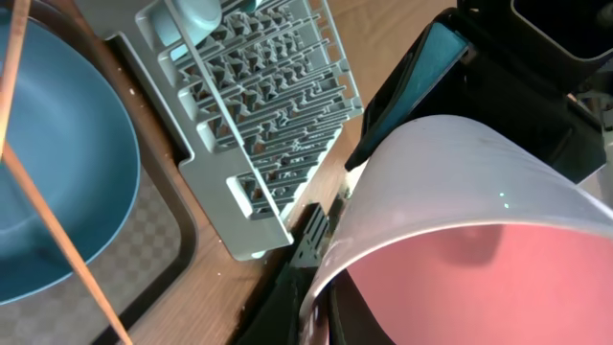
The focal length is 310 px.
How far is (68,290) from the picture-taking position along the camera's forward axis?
25.9 centimetres

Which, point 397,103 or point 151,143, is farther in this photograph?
point 151,143

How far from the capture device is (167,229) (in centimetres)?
35.1

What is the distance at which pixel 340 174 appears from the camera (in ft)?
2.749

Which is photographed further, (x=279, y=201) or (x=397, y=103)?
(x=279, y=201)

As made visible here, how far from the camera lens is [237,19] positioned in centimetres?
51.5

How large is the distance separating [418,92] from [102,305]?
0.253m

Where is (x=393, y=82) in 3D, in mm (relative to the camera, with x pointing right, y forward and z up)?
(45, 164, 48)

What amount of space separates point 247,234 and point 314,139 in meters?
0.303

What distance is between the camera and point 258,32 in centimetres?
54.9

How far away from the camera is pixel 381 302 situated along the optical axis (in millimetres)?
122

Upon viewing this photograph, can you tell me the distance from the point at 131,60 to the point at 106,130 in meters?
0.092

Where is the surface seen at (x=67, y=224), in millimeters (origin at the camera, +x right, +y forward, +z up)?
(-203, 259, -44)

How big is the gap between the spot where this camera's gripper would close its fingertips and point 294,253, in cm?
44.8

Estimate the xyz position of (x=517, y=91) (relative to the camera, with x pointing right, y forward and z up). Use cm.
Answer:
(9.7, 14.3, 3.8)

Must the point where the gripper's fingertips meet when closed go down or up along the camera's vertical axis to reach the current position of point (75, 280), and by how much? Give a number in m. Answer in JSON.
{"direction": "down", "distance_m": 0.058}

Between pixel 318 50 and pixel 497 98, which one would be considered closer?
pixel 497 98

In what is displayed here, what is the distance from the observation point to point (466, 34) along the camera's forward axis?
0.470ft

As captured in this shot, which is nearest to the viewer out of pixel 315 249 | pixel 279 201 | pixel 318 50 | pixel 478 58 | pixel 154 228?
pixel 478 58

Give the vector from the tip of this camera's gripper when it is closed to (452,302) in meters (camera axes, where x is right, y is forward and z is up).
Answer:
(0.057, 0.024, -0.016)

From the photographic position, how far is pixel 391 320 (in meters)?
0.119

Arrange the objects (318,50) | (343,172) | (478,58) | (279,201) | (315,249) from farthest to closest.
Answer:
(343,172) > (318,50) > (315,249) > (279,201) > (478,58)

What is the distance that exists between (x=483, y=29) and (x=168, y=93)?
0.300 m

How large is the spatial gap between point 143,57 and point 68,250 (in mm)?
200

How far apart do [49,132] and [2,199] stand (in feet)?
0.209

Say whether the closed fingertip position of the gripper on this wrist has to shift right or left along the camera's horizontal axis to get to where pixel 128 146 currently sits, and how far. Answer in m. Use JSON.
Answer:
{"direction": "left", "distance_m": 0.164}

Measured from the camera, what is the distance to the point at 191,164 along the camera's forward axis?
372mm
